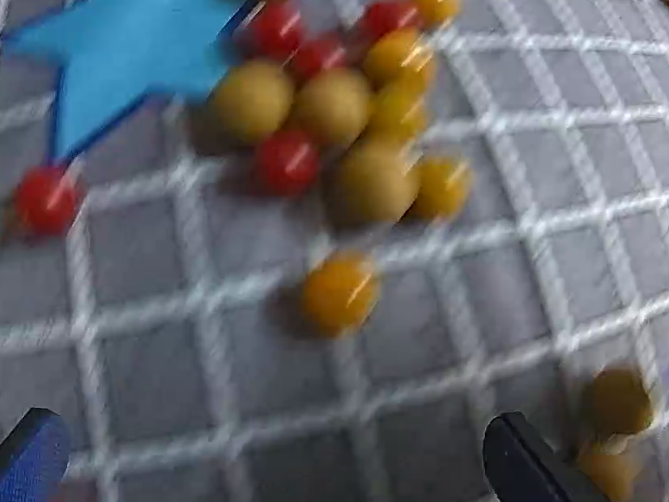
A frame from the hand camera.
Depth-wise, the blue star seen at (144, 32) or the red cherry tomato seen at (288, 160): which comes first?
The red cherry tomato, it seems.

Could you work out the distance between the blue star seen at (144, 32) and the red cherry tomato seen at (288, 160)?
The distance is about 0.085 metres.

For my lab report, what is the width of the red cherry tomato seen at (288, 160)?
I'd estimate 0.022 metres.

